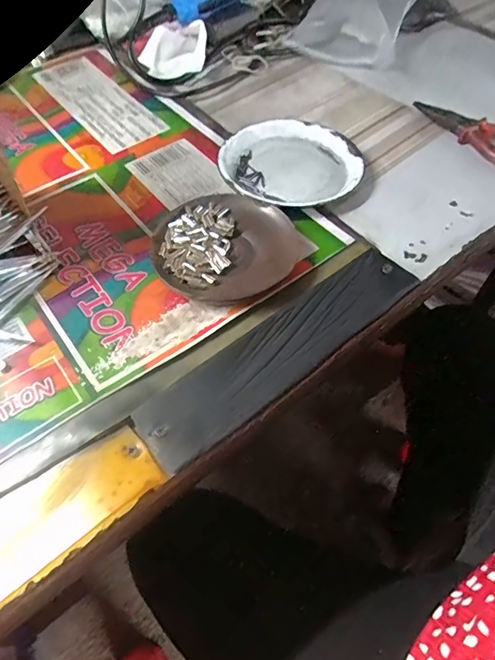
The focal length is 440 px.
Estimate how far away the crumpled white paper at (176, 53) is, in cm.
53.9
